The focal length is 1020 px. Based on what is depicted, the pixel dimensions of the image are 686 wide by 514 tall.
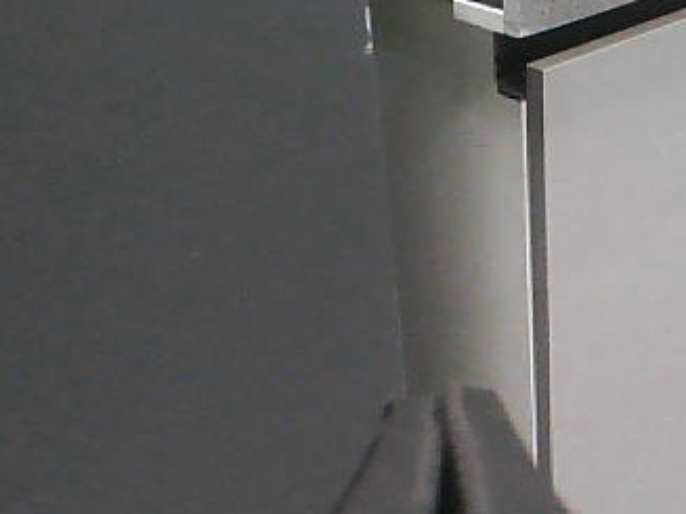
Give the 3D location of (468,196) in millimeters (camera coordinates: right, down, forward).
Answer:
(105, -50, 849)

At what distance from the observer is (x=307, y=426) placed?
1.871 ft

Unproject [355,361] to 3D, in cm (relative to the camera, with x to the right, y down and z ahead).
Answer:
(0.7, 5.8, 57.9)

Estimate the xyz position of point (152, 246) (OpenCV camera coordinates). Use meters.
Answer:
(-0.089, -0.005, 0.496)

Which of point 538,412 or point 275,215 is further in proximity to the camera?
point 538,412

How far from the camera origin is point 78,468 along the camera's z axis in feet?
1.649

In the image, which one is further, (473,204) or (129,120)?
(473,204)

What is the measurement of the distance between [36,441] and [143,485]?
2.44 inches

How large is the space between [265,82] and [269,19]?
31 millimetres

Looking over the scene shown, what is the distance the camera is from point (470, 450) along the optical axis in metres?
0.098

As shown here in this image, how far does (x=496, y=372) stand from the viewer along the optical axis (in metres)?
0.915

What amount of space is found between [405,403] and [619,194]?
75.0 centimetres

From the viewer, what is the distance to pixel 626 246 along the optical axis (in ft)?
2.794

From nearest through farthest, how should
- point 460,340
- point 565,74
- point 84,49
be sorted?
point 84,49 → point 565,74 → point 460,340

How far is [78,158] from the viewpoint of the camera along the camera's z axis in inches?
18.27

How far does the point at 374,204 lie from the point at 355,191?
1.3cm

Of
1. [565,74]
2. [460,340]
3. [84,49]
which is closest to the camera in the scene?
[84,49]

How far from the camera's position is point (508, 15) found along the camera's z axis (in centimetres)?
68.8

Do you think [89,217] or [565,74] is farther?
[565,74]

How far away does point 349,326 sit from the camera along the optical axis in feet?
1.870

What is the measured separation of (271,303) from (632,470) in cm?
55.9

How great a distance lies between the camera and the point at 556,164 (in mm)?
766

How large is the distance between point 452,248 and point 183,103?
17.99 inches
